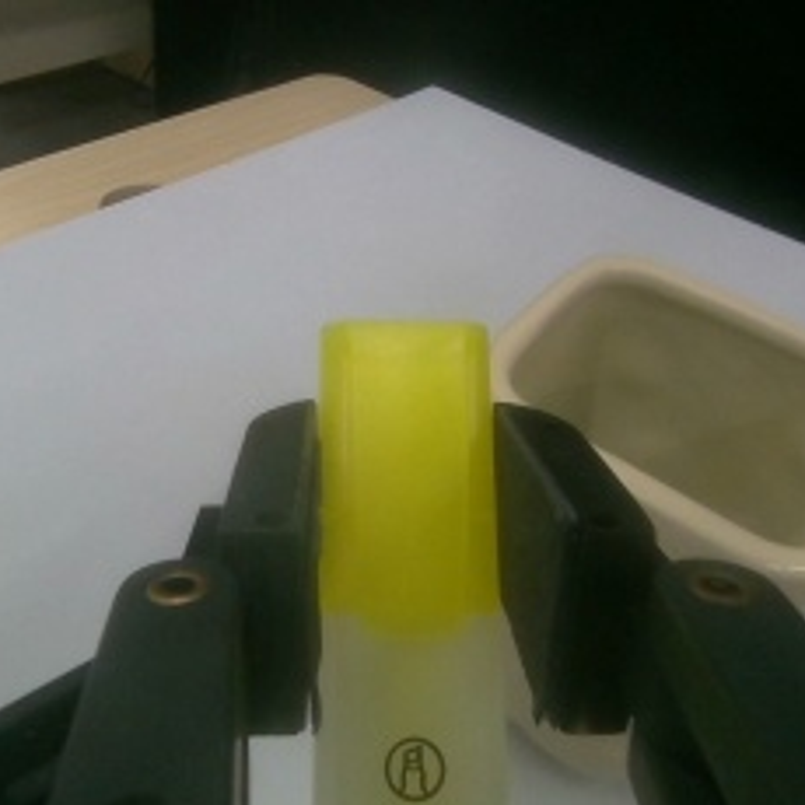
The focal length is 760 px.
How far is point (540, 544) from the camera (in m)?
0.077
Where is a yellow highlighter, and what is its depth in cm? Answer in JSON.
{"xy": [411, 743], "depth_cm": 8.1}
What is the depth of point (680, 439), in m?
0.218
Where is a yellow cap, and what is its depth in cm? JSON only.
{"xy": [407, 397], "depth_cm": 8.9}
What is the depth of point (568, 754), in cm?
20.7
